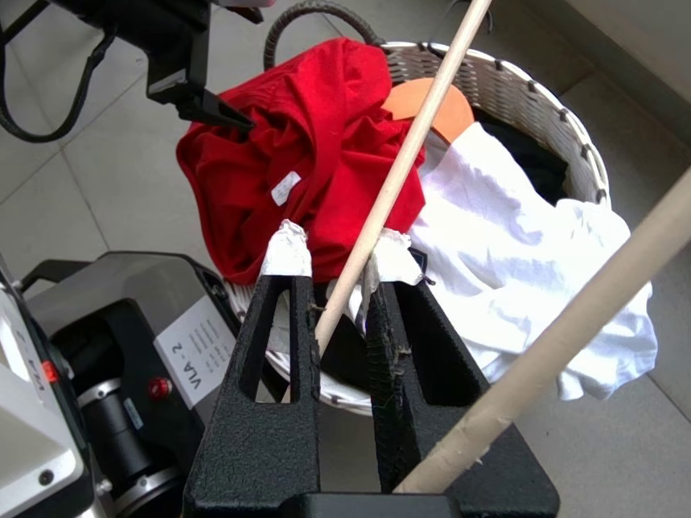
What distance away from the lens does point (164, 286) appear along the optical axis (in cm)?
67.3

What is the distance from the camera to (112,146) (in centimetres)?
111.9

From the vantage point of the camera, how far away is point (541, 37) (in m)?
0.87

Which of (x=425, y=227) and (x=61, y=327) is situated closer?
(x=425, y=227)

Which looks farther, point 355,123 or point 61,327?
point 61,327

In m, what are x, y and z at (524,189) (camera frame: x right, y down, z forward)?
(0.151, -0.059, 0.468)

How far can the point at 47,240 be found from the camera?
1120 mm

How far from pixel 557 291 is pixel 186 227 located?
2.490 ft

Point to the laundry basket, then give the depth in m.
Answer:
(547,117), 0.500 m

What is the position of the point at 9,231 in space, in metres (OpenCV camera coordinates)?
(-0.792, -0.066, 1.166)

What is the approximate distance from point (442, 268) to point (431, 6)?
2.154ft

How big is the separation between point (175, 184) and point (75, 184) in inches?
10.91

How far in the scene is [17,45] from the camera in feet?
4.27

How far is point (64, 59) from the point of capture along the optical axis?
1226 mm

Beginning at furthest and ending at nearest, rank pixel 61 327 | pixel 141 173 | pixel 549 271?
pixel 141 173 > pixel 61 327 > pixel 549 271

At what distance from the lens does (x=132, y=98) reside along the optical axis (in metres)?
1.13

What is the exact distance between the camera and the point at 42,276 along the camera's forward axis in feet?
2.58

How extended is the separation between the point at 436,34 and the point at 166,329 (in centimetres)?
67.3
